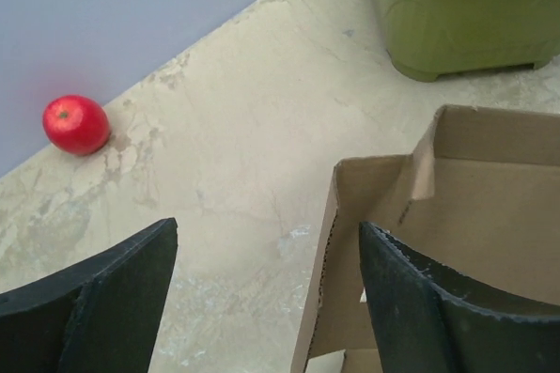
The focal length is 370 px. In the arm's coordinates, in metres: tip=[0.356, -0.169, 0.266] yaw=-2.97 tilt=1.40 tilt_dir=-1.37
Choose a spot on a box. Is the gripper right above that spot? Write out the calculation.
Box: at (482, 198)
Spot straight below the gripper: (314, 325)
Error right in the image ~ 0.094 m
Error up in the image ~ 0.017 m
Image right, in the arm's axes = (cos(yaw), sin(yaw)) = (cos(-2.97), sin(-2.97)) = (-0.985, -0.171)
Image up, in the arm's axes = (-sin(yaw), cos(yaw)) = (0.171, -0.985)
Move = error right * image right + error up * image up = 0.094 * (-0.985, -0.171) + 0.017 * (0.171, -0.985) = (-0.090, -0.033) m
Goal = tip + move = (0.356, -0.169) + (-0.090, -0.033) = (0.266, -0.202) m
Length of the move = sqrt((-0.090)**2 + (-0.033)**2) = 0.096 m
Lined up (within 0.02 m)? 0.096 >= 0.02, so no
